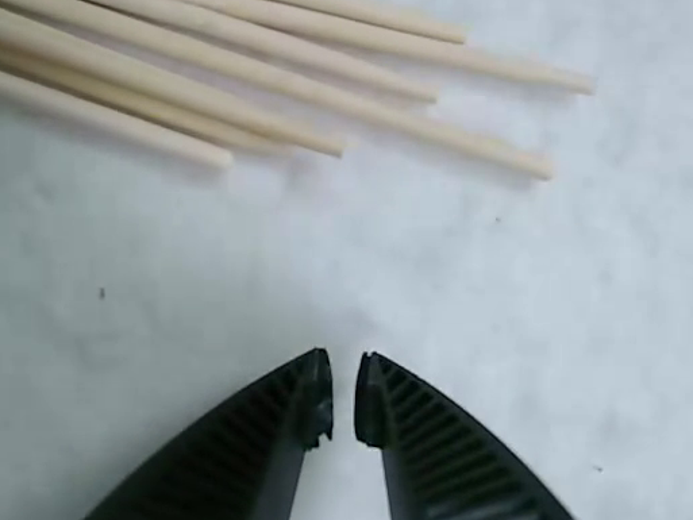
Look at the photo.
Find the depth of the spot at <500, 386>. 0.152 meters
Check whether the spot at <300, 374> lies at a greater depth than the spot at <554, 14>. no
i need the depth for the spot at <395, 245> 0.154 meters
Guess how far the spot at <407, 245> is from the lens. 0.154 meters
